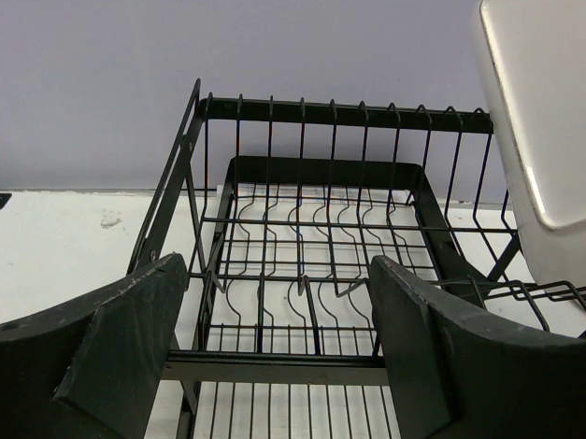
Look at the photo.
Question: What is the direct line distance between the spot at column 450, row 420 and the spot at column 285, row 177 in m? Just the number.
Answer: 0.495

Question: What's the distance to the spot at column 332, row 327 from the camera position in m? Just the number.
Answer: 0.399

Question: Is the spot at column 350, row 163 or the spot at column 450, row 420 the nearer one?
Answer: spot at column 450, row 420

